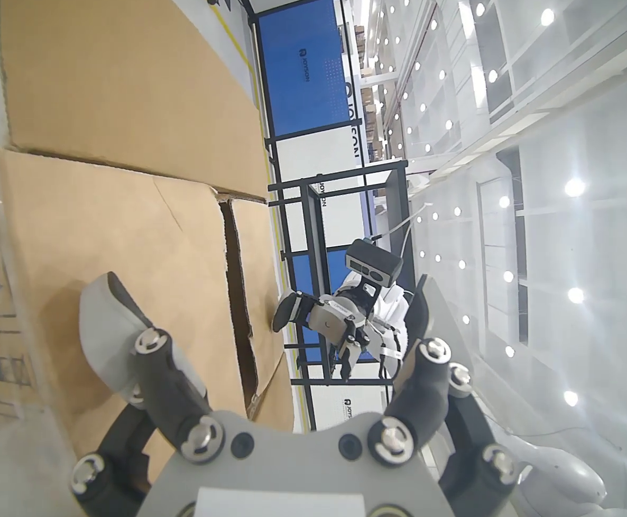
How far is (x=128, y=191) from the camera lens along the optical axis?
0.120 meters

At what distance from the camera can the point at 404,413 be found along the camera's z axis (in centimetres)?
6.3

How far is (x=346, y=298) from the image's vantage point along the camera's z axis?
379mm

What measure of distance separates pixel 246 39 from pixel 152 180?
3673mm

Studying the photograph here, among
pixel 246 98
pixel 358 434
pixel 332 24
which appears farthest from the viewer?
pixel 332 24

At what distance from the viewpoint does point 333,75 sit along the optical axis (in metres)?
2.935

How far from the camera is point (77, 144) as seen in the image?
0.093 meters

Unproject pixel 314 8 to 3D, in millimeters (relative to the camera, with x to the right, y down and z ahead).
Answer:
(17, -2893, 2858)

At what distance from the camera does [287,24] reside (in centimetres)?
291.4

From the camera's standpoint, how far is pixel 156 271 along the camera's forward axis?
126 millimetres

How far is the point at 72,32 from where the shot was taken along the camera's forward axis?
0.088 meters

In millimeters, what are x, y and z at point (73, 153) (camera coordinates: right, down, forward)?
(-96, -43, 92)

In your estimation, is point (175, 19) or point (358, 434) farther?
point (175, 19)

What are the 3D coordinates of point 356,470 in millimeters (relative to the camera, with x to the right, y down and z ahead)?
(10, 48, 55)

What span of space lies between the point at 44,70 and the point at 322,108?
3387mm

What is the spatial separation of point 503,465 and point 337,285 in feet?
10.338

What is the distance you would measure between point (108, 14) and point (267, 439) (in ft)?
0.617

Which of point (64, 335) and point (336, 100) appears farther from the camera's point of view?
point (336, 100)

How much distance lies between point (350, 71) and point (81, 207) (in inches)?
140.65

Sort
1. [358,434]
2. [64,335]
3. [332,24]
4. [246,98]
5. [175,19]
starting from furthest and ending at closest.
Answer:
[332,24] → [246,98] → [175,19] → [64,335] → [358,434]

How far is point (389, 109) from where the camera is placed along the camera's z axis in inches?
201.69

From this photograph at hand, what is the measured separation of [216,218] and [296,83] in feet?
11.363

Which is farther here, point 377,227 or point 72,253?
point 377,227
